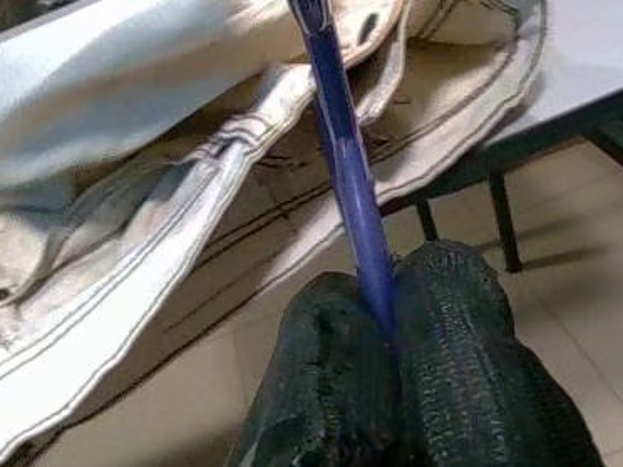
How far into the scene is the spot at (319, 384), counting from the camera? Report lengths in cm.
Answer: 6.4 centimetres from the camera.
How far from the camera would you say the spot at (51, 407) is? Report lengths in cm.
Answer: It's about 23.4 centimetres away.
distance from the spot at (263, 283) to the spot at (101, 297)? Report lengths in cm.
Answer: Around 6.0 centimetres.
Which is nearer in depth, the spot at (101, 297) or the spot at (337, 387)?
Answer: The spot at (337, 387), it seems.
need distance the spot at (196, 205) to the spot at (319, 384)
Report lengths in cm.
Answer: 18.8 centimetres
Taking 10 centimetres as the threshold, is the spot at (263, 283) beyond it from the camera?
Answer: yes
